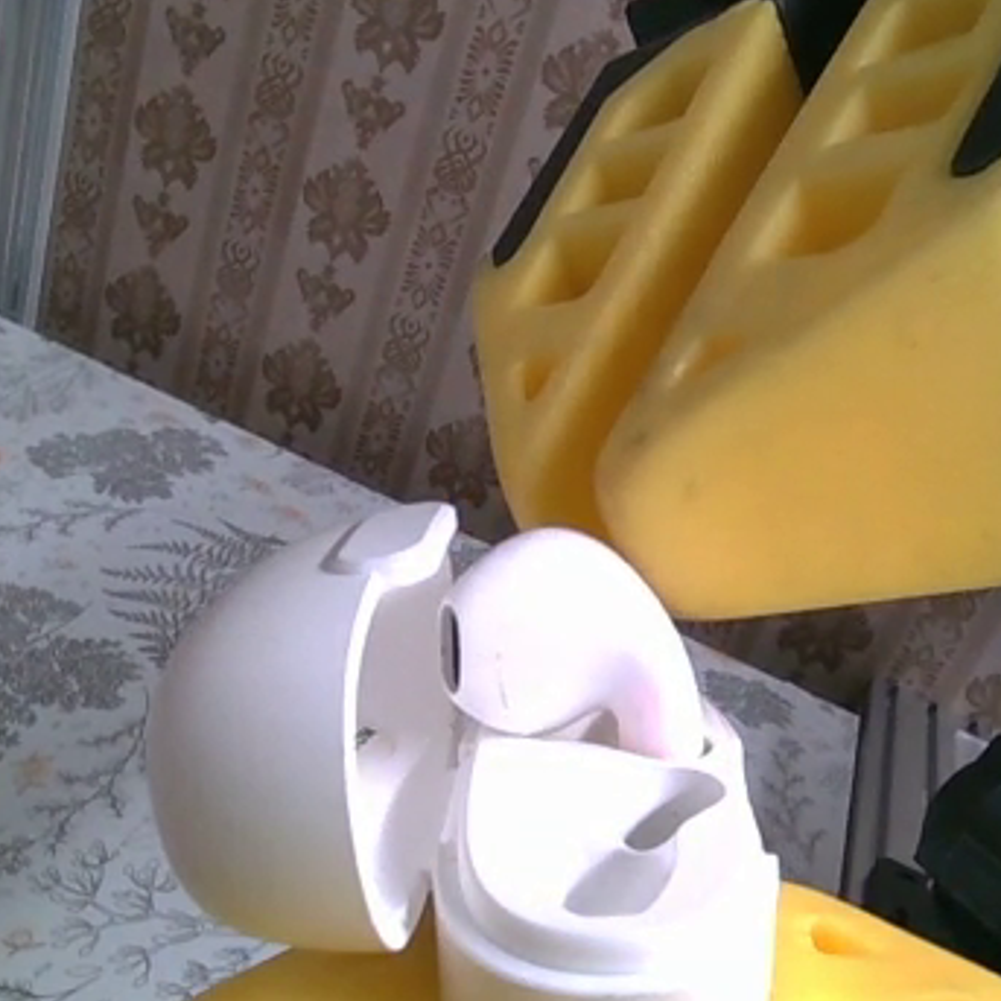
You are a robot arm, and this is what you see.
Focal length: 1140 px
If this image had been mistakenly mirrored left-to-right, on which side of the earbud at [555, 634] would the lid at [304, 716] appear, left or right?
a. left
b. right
b
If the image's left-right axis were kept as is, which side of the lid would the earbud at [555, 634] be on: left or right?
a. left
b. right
b
